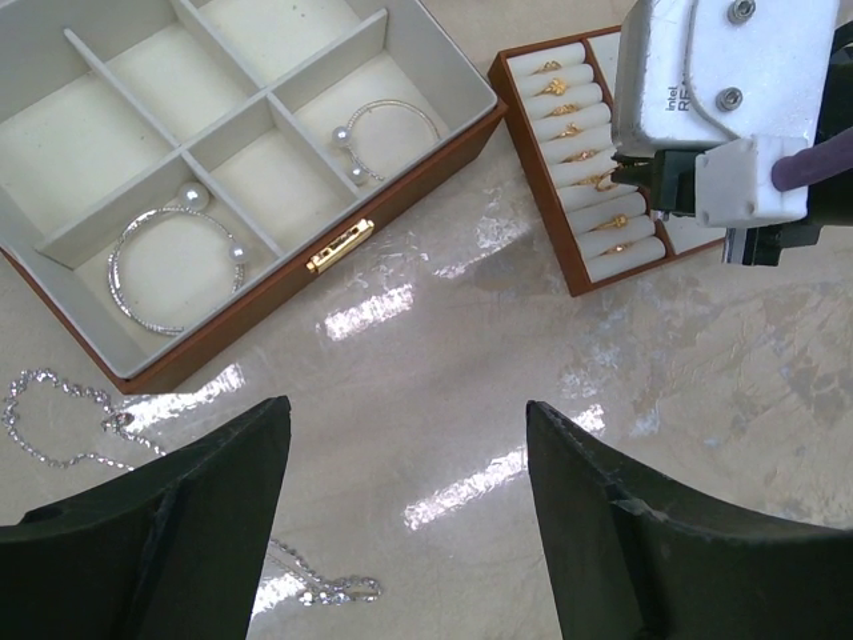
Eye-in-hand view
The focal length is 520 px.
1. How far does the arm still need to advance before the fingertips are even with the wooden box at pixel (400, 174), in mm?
139 millimeters more.
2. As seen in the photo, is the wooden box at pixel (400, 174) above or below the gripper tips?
The wooden box at pixel (400, 174) appears above the gripper tips in the photo.
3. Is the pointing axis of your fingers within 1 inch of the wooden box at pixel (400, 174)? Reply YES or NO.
YES.
